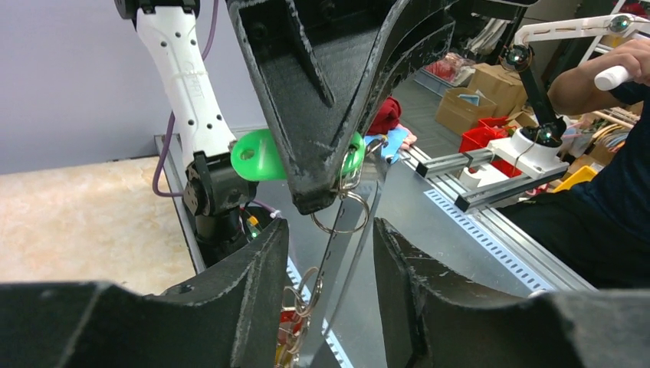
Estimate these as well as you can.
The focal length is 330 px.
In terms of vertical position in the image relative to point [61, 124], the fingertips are further down.
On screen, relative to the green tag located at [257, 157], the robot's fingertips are lower.
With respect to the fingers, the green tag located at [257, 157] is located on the left.
